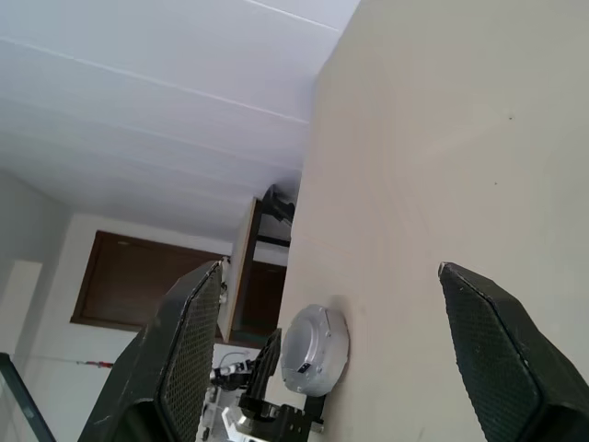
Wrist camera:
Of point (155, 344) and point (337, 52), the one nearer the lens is point (155, 344).
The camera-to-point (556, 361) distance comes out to seven centimetres.
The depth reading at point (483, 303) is eight centimetres.
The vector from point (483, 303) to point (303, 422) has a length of thirty-three centimetres.
